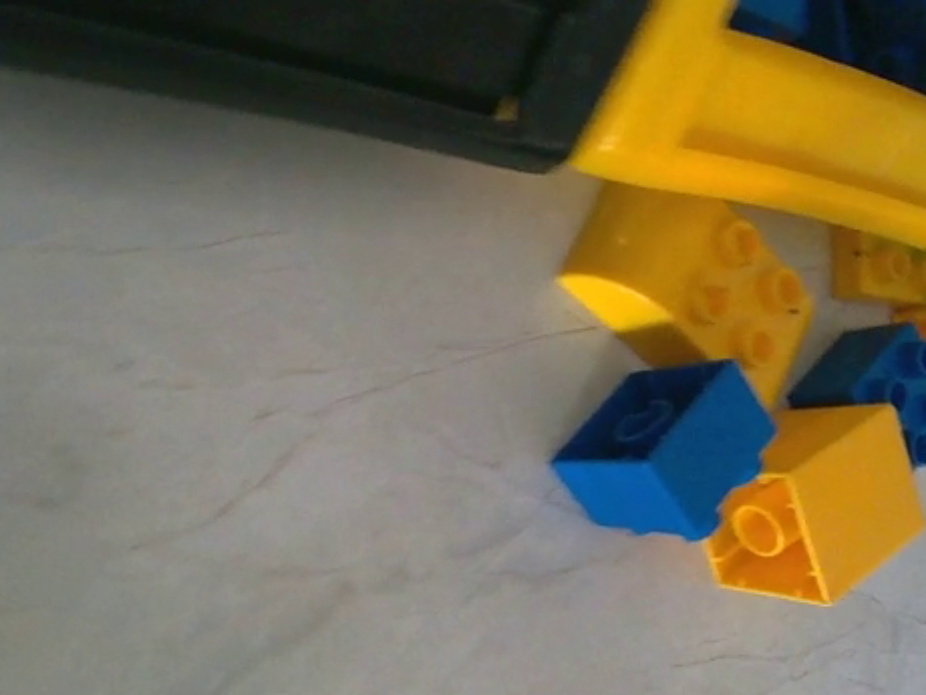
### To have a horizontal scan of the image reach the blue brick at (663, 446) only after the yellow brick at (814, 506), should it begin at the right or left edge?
Right

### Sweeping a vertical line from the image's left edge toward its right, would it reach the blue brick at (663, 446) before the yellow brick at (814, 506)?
Yes

